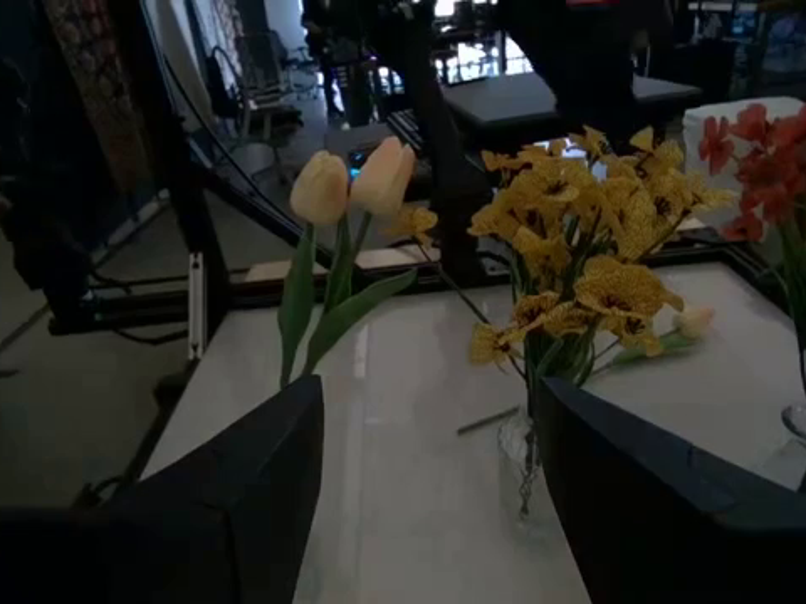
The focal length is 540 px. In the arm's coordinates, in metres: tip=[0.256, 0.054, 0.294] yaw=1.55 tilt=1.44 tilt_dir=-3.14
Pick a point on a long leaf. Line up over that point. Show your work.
Long leaf: pixel (353, 309)
Spot straight below the gripper: below the image
Gap right in the image ≈ -0.042 m
Gap up in the image ≈ 0.193 m
Image right, in the arm's axes = (cos(yaw), sin(yaw)) = (cos(1.55), sin(1.55)) = (0.021, 1.000)
Image up, in the arm's axes = (-sin(yaw), cos(yaw)) = (-1.000, 0.021)
Move = gap right * image right + gap up * image up = -0.042 * (0.021, 1.000) + 0.193 * (-1.000, 0.021) = (-0.194, -0.038) m
New position = tip + move = (0.256, 0.054) + (-0.194, -0.038) = (0.062, 0.016) m
Distance to move = sqrt((-0.194)^2 + (-0.038)^2) = 0.198 m
Lined up to begin with (within 0.02 m)? 0.198 >= 0.02, so no
